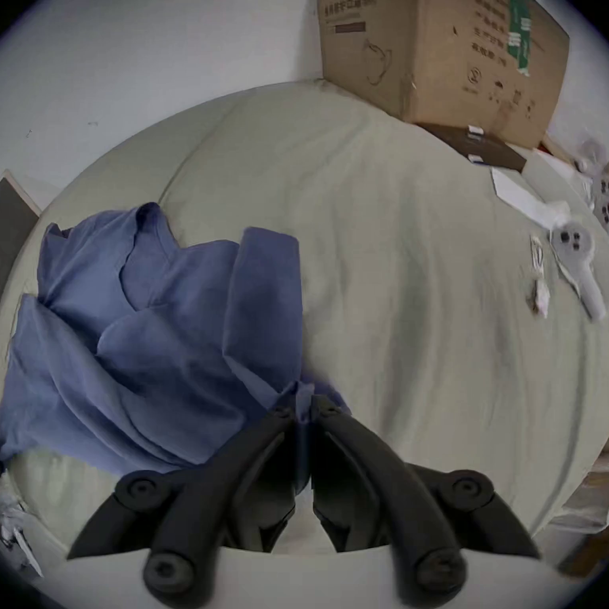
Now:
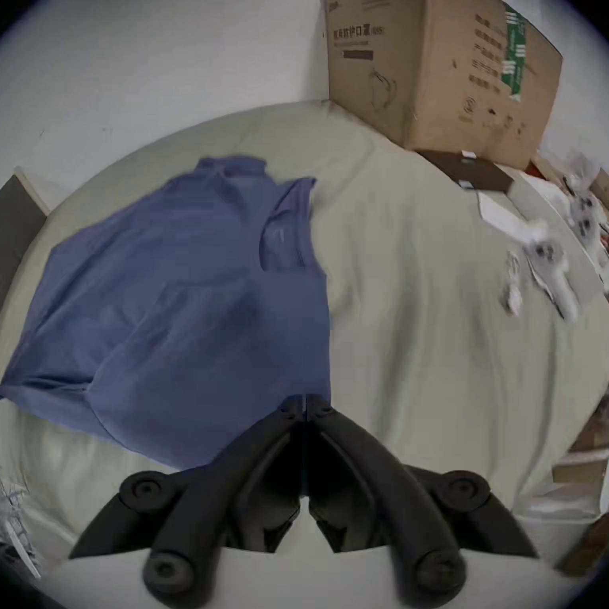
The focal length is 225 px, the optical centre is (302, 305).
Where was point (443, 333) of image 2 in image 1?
[459, 337]
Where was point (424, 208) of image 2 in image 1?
[431, 183]
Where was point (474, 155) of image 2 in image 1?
[481, 131]
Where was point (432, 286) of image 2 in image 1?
[444, 276]
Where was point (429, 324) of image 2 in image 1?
[441, 326]
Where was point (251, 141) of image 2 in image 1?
[236, 122]
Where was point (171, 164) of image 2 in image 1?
[153, 152]
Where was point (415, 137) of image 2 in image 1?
[416, 110]
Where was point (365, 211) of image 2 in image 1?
[359, 185]
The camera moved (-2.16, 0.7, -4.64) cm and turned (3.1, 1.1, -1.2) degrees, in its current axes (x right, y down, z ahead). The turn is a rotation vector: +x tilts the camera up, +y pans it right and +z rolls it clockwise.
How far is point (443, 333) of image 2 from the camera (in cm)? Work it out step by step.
Same point in image 1: (459, 337)
Lens distortion: too large to triangulate
Estimated depth ≈ 18.4 cm
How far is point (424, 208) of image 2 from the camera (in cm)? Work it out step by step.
Same point in image 1: (431, 183)
Lens distortion: too large to triangulate
Estimated depth ≈ 27.0 cm
